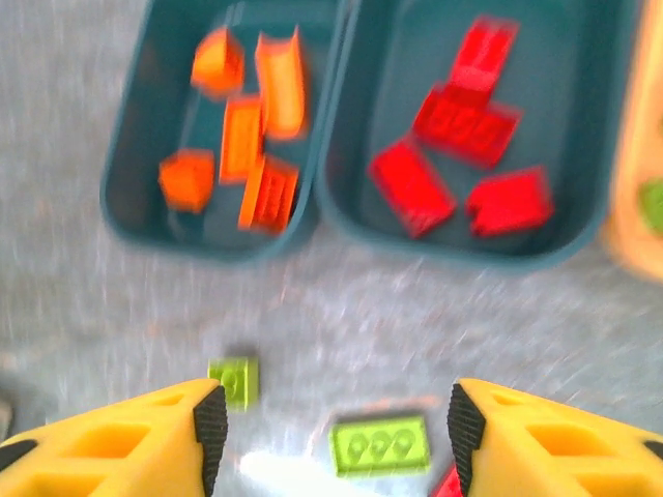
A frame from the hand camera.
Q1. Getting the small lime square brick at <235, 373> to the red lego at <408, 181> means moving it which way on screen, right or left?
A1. right

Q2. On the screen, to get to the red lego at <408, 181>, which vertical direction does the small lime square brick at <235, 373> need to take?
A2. up

